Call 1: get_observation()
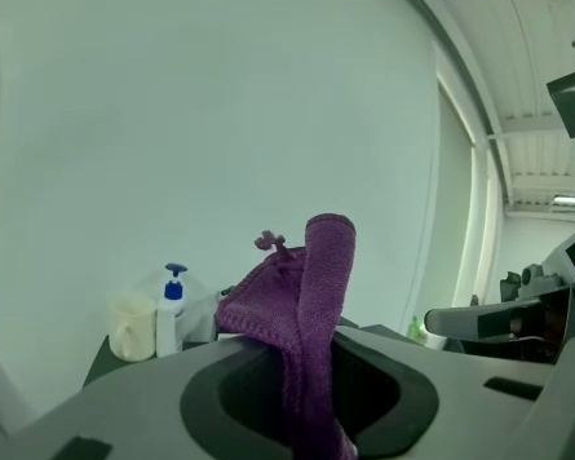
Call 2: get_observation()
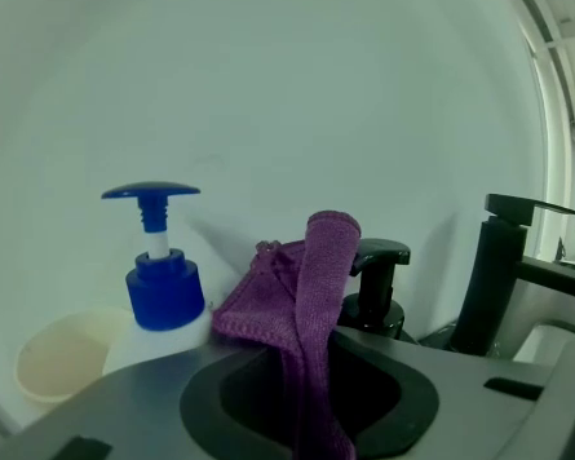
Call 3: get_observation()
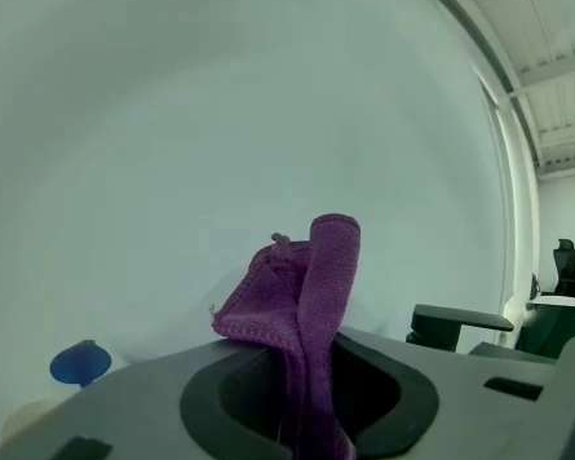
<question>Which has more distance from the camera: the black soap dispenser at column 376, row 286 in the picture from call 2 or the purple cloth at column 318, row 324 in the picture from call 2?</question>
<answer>The black soap dispenser, I'd say.</answer>
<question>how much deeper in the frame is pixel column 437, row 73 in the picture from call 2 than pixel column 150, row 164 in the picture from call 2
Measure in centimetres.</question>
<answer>It's 4.4 cm deeper.</answer>
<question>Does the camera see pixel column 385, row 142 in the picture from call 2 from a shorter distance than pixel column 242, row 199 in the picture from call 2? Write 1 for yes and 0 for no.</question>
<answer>0</answer>
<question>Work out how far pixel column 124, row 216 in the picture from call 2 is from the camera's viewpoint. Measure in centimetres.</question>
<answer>Close to 9.8 cm.</answer>
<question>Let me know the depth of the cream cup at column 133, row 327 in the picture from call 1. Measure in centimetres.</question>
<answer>Somewhere near 25.2 cm.</answer>
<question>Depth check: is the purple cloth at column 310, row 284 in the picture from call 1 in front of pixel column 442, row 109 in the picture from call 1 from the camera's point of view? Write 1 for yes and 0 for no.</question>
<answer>1</answer>
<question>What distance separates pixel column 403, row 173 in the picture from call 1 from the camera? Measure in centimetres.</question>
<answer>66.9 cm.</answer>
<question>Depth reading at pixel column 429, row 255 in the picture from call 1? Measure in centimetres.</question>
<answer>Somewhere near 116.8 cm.</answer>
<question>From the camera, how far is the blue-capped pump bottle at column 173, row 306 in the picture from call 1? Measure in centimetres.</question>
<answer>The camera is 29.6 cm from the blue-capped pump bottle at column 173, row 306 in the picture from call 1.</answer>
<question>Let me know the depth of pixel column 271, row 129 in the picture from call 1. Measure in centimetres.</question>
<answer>Pixel column 271, row 129 in the picture from call 1 sits about 41.4 cm away.</answer>
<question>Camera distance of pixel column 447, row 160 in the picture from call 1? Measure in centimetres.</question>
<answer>The depth is 124.4 cm.</answer>
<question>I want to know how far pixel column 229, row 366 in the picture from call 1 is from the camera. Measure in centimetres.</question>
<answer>The camera is 6.2 cm from pixel column 229, row 366 in the picture from call 1.</answer>
